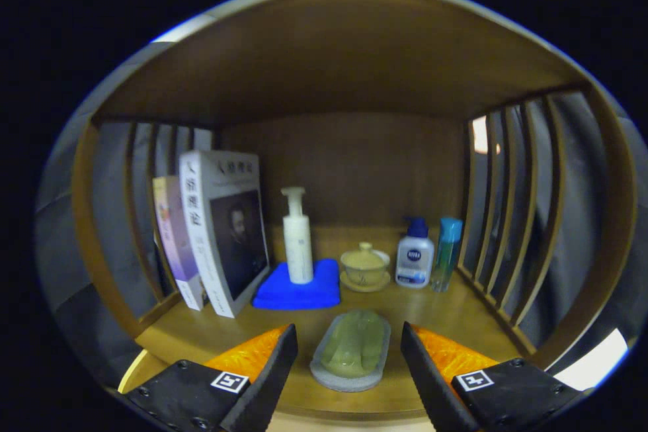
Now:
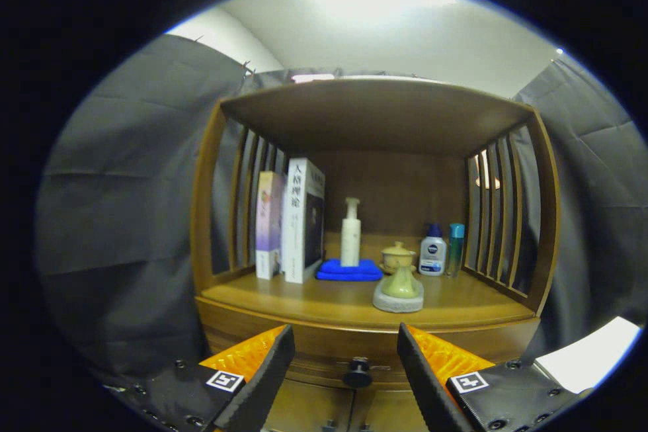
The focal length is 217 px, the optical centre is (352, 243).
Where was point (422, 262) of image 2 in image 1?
[400, 271]
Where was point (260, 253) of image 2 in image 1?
[179, 282]
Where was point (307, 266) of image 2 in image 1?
[237, 295]
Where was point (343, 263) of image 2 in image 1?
[292, 277]
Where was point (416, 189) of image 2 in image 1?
[393, 163]
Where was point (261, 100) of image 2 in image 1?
[139, 92]
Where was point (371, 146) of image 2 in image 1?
[323, 105]
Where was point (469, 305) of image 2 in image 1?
hidden
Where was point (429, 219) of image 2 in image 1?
[411, 206]
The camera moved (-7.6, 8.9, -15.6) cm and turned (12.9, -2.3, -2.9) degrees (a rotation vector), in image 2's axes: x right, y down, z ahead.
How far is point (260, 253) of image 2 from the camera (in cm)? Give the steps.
Same point in image 1: (179, 282)
Lens distortion: too large to triangulate
Depth by eye: about 39.2 cm
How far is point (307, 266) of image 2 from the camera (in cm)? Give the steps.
Same point in image 1: (237, 295)
Lens distortion: too large to triangulate
Depth by eye: about 42.2 cm
